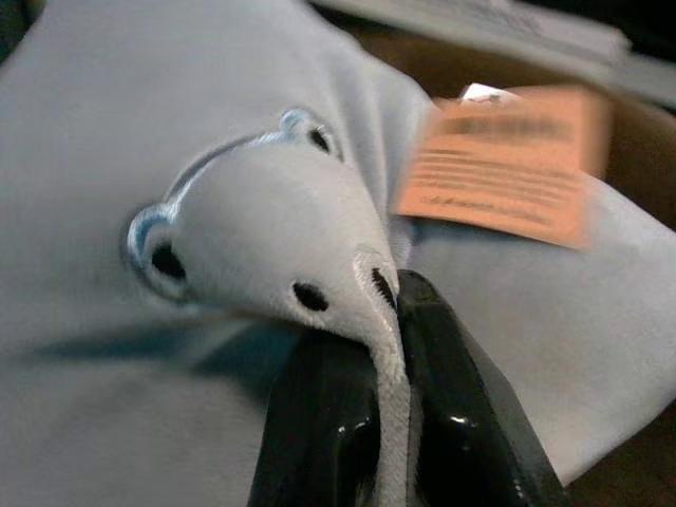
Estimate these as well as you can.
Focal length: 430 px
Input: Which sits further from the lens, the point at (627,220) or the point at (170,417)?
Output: The point at (627,220)
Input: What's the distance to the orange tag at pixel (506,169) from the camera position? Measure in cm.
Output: 12 cm
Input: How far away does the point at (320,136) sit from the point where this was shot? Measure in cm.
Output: 10 cm
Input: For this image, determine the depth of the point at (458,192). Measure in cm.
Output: 12 cm
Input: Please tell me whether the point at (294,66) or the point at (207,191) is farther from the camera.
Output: The point at (294,66)
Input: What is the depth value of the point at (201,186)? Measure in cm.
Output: 8 cm
